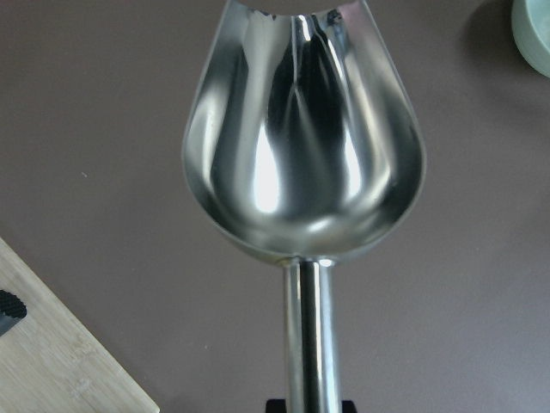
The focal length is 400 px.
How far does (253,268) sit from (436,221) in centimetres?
17.7

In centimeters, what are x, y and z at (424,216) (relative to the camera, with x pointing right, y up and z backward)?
(13.9, -1.0, -37.1)

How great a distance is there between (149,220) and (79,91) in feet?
0.452

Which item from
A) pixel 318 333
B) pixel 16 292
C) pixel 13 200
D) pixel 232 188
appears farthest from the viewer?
pixel 13 200

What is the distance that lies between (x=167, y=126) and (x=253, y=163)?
26.0 cm

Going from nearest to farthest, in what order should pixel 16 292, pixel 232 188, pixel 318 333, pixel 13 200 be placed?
1. pixel 318 333
2. pixel 232 188
3. pixel 16 292
4. pixel 13 200

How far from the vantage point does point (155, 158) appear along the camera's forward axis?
1.204 feet

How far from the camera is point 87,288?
0.355m

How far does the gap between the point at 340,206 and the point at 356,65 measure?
49mm

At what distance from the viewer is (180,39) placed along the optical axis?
37.8 centimetres

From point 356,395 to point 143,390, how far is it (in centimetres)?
18.8

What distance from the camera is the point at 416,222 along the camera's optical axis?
371 mm

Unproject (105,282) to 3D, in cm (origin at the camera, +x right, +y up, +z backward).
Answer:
(-15.3, -6.9, -35.6)

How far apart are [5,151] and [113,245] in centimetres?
13.3

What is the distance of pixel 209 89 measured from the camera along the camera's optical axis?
0.148 meters

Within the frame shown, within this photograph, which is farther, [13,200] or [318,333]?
[13,200]

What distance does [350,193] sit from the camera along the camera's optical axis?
0.131 metres

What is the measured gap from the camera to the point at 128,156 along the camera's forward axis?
36.6cm

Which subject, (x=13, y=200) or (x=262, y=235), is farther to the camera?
(x=13, y=200)

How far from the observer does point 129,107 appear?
370mm

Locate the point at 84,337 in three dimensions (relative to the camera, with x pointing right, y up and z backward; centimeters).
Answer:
(-16.3, -11.3, -33.8)

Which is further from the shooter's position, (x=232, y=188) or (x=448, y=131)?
(x=448, y=131)

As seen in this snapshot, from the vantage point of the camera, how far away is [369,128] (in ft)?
0.445
